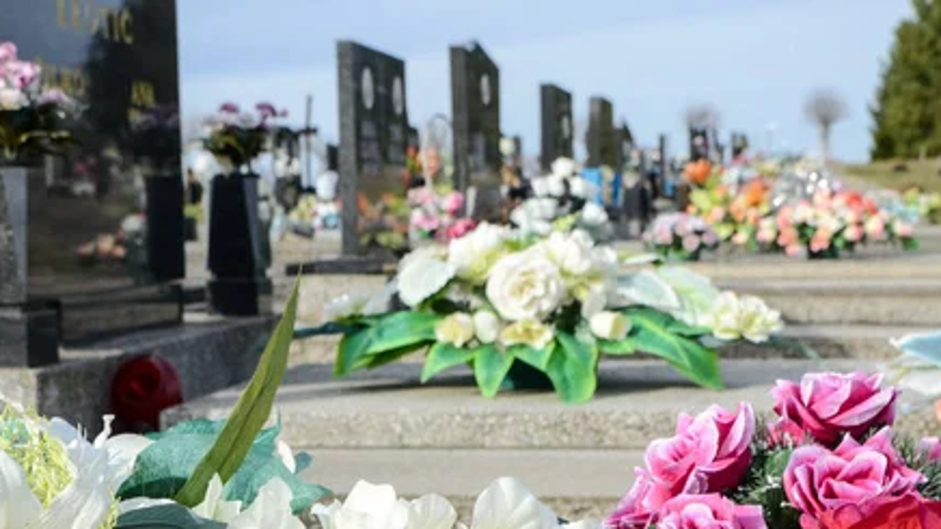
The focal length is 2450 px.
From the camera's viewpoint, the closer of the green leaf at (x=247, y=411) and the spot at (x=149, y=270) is the green leaf at (x=247, y=411).
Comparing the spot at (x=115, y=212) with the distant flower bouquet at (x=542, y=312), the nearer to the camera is the distant flower bouquet at (x=542, y=312).
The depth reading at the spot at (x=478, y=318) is ten feet.
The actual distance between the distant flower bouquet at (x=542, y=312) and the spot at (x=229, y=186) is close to six feet.
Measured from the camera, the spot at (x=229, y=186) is sixteen feet away.
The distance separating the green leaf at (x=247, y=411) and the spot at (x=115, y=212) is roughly nine feet.
